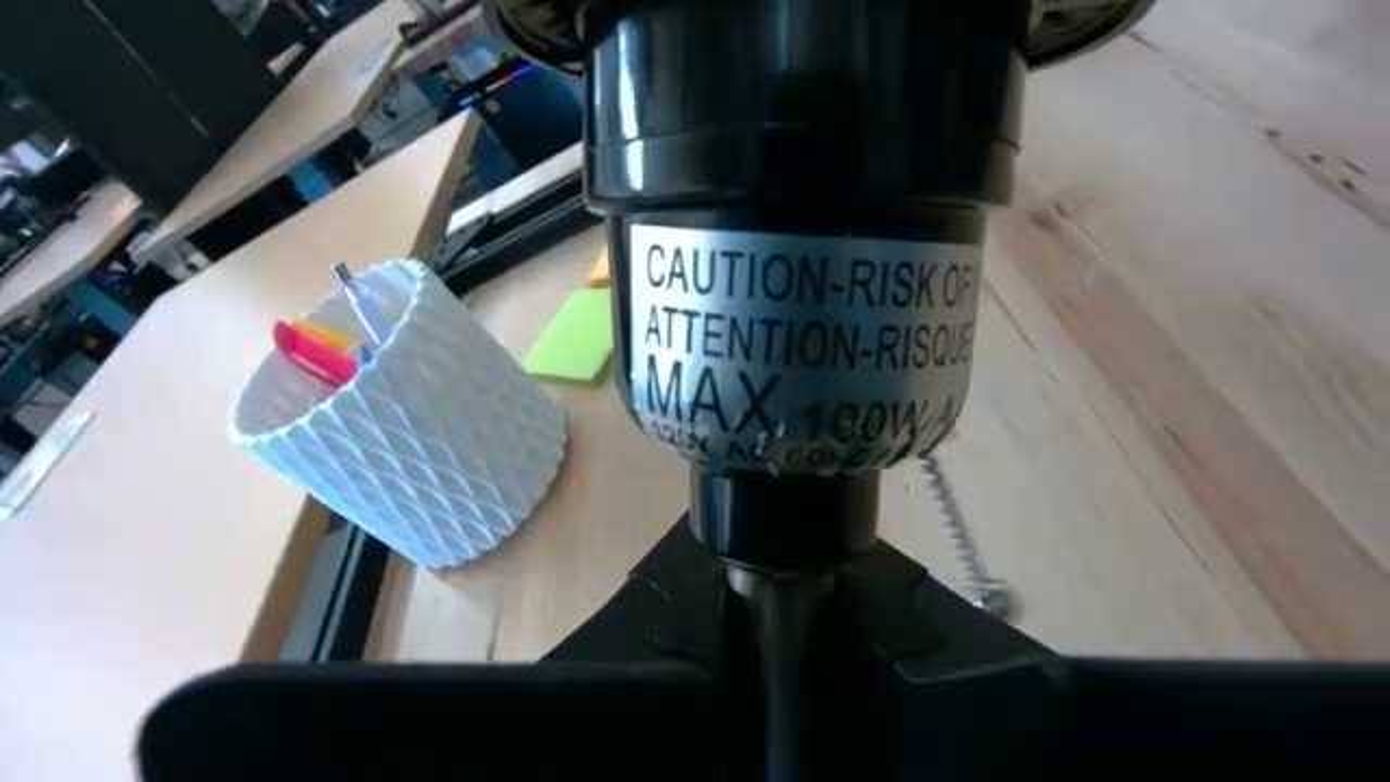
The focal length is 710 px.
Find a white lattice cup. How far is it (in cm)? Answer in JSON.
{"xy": [422, 448], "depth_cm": 31.9}
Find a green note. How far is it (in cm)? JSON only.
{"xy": [567, 357], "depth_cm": 45.0}
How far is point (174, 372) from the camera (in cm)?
94.6
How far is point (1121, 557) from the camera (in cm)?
22.8
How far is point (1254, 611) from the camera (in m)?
0.20
